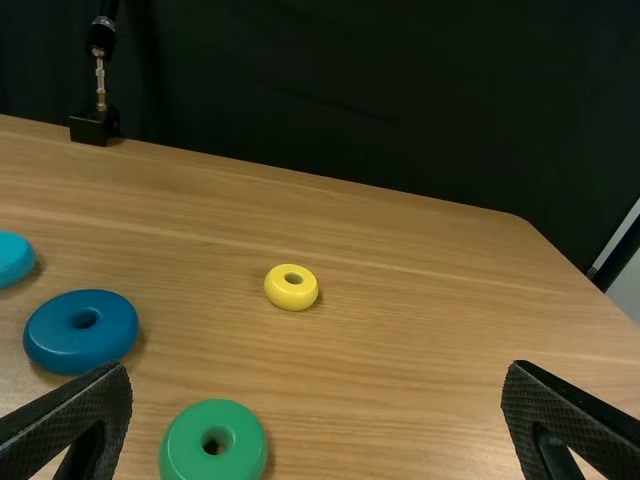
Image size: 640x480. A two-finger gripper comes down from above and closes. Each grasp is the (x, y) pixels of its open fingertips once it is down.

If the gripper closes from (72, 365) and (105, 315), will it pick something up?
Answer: No

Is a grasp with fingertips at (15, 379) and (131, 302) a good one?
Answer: Yes

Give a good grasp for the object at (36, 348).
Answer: [[4, 353], [153, 324]]

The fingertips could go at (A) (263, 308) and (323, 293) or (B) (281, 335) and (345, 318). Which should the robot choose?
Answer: A

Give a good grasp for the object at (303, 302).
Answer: [[252, 283], [326, 302]]

